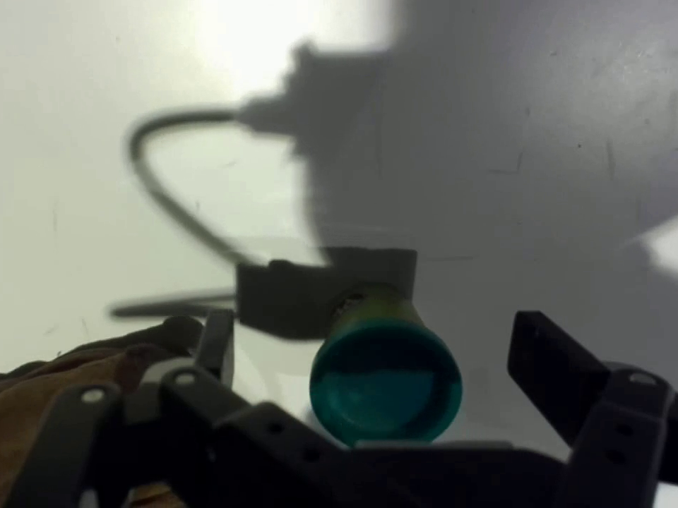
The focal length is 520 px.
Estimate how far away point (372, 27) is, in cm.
18.7
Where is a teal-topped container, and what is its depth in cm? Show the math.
Position in the image: (385, 386)
Opposite edges: (312, 368), (454, 360)
Span in the image = √((454 − 312)² + (368 − 360)²) = 142 px
Real span ≈ 4.7 cm
Depth = focal length × real span / span in the image = 520 × 4.7 / 142 = 17.2 cm
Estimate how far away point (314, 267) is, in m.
0.220
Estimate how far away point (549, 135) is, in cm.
19.3
